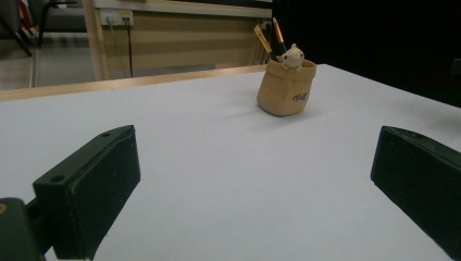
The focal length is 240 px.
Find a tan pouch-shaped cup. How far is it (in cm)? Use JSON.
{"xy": [284, 92], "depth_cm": 34.9}
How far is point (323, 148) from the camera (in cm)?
30.6
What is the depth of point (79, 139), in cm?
26.1
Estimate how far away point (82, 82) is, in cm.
207.0
